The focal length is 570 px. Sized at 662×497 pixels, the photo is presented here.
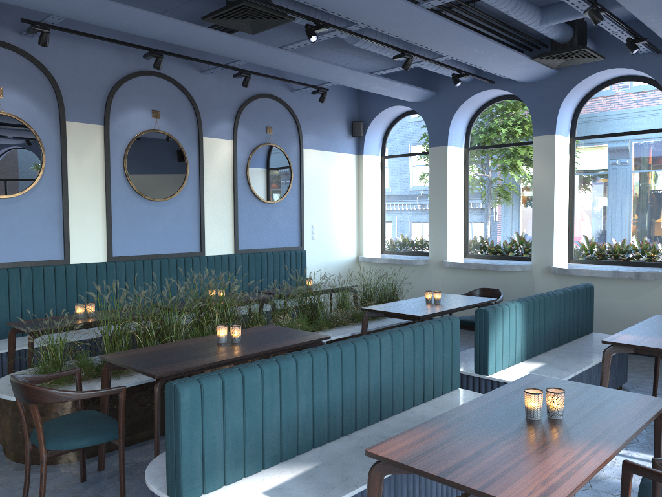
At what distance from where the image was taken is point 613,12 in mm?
6406

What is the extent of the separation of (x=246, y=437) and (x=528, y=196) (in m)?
6.56

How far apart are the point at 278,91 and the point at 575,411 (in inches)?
264

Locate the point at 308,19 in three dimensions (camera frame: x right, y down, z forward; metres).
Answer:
(-0.21, -2.10, 5.26)

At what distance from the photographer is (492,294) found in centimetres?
675

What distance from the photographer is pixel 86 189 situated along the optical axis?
631cm

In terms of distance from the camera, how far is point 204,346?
12.9 feet

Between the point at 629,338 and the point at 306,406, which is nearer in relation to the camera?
the point at 306,406

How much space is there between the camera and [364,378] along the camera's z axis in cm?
319

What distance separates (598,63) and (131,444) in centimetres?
656

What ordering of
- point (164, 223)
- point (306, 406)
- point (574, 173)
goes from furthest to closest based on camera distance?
point (574, 173) → point (164, 223) → point (306, 406)

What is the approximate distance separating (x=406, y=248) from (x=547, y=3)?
448cm

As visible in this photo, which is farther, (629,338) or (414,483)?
(629,338)

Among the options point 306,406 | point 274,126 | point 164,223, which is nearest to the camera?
point 306,406

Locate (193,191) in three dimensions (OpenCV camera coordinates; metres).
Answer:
(-1.75, -0.72, 7.29)

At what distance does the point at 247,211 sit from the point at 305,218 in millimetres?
1121

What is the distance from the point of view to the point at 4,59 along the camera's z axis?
5.67m

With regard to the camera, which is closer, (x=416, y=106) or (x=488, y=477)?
(x=488, y=477)

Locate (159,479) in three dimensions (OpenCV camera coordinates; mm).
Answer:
(-778, 1048, 2599)

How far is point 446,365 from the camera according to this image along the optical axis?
3.82 metres

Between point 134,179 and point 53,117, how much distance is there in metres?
1.08

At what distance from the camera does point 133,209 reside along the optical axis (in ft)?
22.0

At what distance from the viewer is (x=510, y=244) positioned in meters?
8.34
